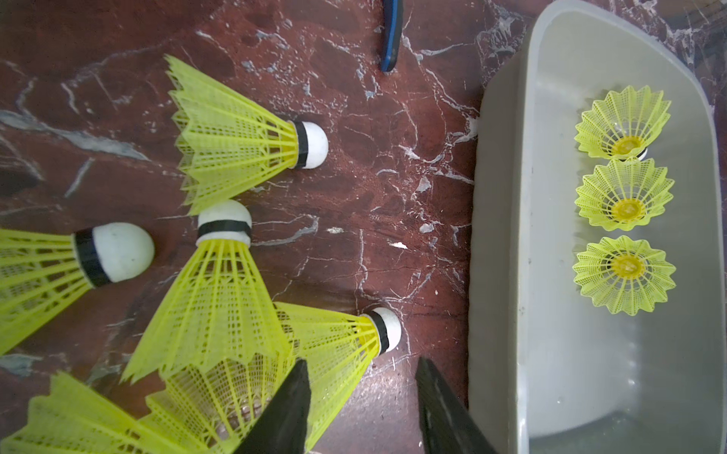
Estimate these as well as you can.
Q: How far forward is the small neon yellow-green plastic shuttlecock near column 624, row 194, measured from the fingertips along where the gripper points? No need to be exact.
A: Approx. 17 centimeters.
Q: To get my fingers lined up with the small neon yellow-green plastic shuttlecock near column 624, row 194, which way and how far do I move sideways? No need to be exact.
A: Just about 25 centimeters to the right.
